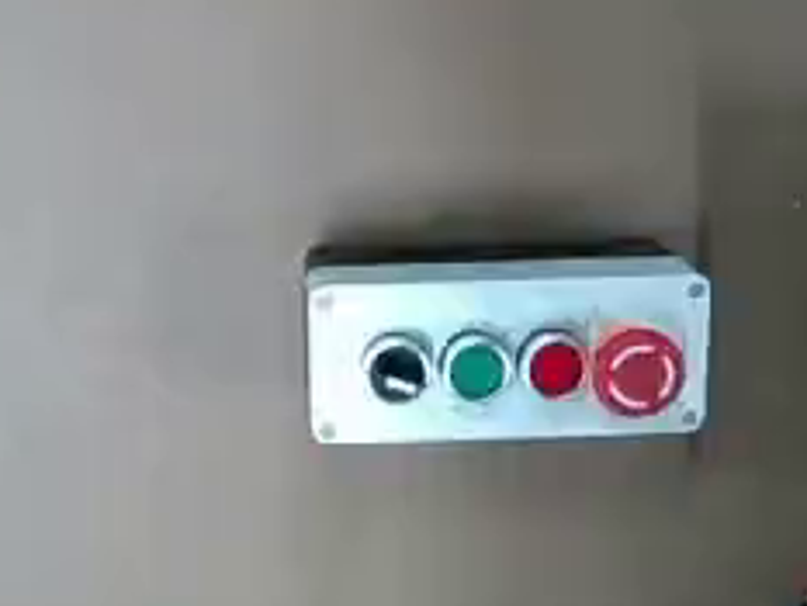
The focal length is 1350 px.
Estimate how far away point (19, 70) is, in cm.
61.4
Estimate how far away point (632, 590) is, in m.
0.670
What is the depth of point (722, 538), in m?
0.663
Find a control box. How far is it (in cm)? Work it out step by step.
Pixel: (580, 344)
Edges: (310, 353), (708, 344)
Size in the image = sqrt((708 - 310)^2 + (353 - 344)^2) = 398 px
Physical size ≈ 16.9 cm
Distance = focal length * physical size / size in the image = 1350 * 16.9 / 398 = 57.3 cm
